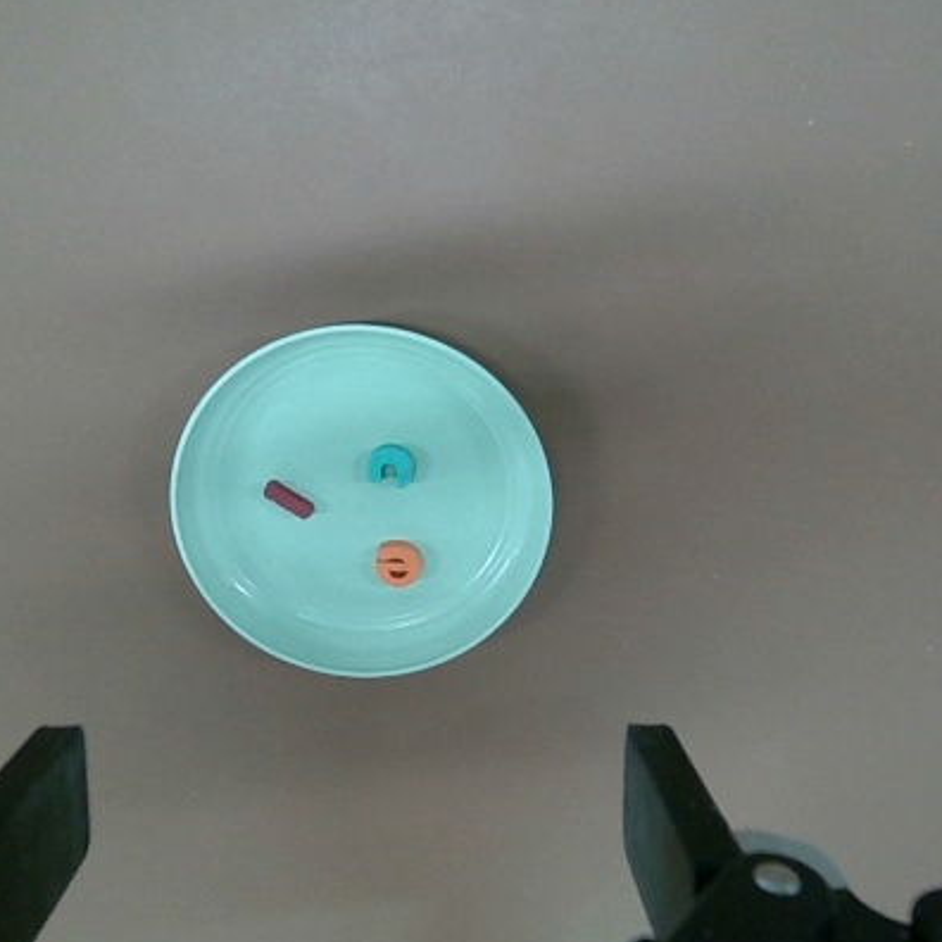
* **planar gripper move to the blue plate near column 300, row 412:** Left 0.051m; up 0.026m.
* **the blue plate distance to camera:** 0.483m.
